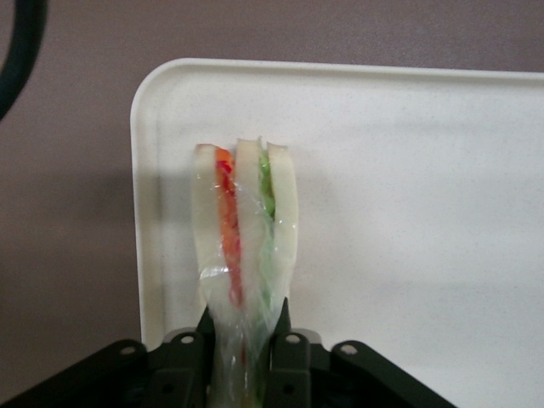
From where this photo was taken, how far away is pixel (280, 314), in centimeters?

about 13.6 cm

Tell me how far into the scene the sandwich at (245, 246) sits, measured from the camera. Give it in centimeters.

about 13.5 cm

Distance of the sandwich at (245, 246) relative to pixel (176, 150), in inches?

about 3.4 in

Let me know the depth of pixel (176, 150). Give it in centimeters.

about 19.2 cm

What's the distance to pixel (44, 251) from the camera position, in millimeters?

about 213 mm

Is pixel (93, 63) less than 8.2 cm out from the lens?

no

